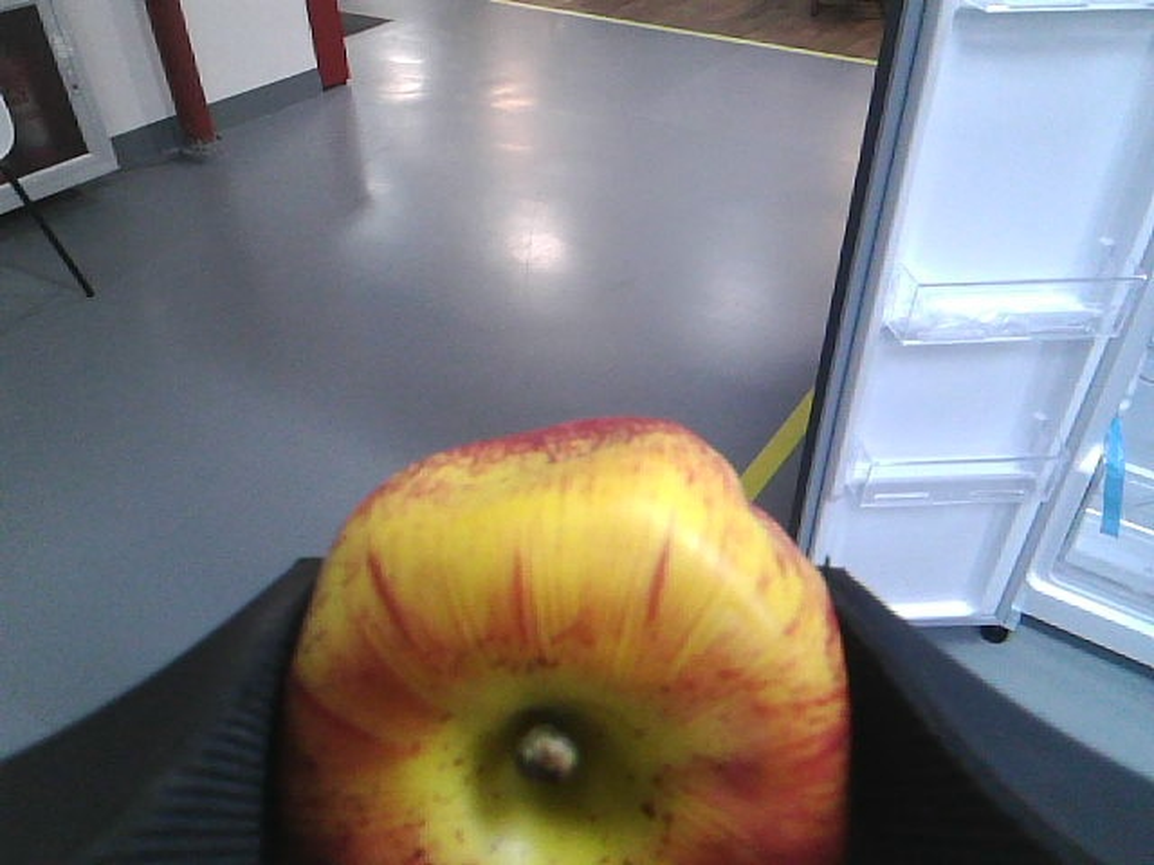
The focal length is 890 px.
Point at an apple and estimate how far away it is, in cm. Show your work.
Location: (567, 658)
Opposite edges: (300, 641), (839, 641)
Size in the image = 839 - 300 = 539 px
Actual size ≈ 5.7 cm
Depth = focal length × actual size / size in the image = 890 × 5.7 / 539 = 9.4 cm
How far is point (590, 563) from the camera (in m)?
0.086
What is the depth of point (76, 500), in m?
1.911
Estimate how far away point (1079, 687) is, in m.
1.494
